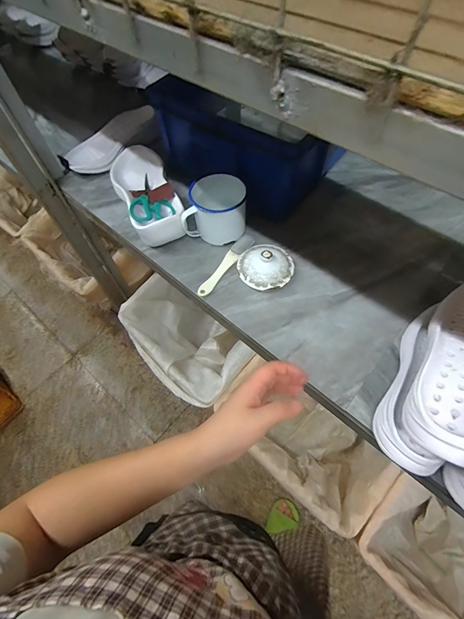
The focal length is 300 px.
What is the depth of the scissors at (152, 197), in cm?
60.3
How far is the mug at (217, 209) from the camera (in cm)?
58.6
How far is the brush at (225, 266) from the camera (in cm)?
57.2
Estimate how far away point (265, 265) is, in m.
0.528
